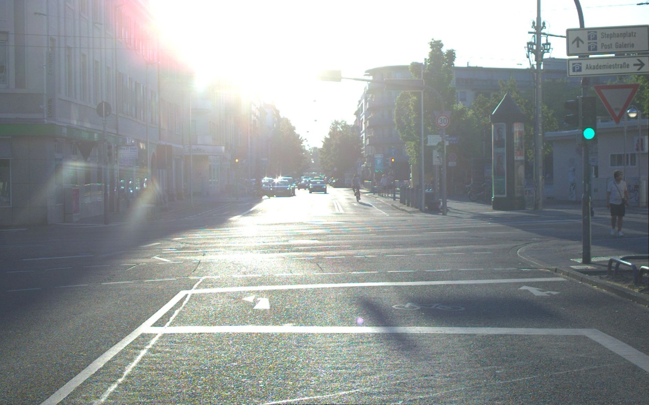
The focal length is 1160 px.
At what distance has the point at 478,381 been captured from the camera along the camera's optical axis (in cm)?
895

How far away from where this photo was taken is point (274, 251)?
25.1 metres

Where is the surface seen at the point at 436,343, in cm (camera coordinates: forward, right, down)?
(1116, 110, 139)

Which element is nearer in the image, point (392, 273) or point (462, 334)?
point (462, 334)

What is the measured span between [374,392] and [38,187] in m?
35.6

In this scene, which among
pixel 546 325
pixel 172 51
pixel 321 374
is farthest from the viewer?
pixel 172 51

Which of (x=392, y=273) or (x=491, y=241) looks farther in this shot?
(x=491, y=241)

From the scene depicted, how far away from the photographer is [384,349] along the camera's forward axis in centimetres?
1066

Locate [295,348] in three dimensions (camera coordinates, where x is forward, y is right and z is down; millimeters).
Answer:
(10715, -244, 1377)

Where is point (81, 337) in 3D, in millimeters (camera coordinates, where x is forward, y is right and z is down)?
(11620, -2416, 1387)

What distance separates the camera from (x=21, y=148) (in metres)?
41.7

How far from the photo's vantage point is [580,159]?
219 feet

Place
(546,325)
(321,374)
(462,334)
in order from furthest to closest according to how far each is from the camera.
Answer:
(546,325) > (462,334) > (321,374)

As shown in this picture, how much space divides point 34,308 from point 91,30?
118ft

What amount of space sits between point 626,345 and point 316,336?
9.84 ft

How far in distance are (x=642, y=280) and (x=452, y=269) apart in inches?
145

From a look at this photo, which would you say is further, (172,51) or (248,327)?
(172,51)

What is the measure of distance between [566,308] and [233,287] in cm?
475

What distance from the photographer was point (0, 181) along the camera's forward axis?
41909 millimetres

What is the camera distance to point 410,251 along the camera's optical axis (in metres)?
25.1

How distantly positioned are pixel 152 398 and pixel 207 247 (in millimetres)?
17873

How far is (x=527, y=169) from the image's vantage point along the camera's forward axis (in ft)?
174

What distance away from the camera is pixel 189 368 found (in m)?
9.56
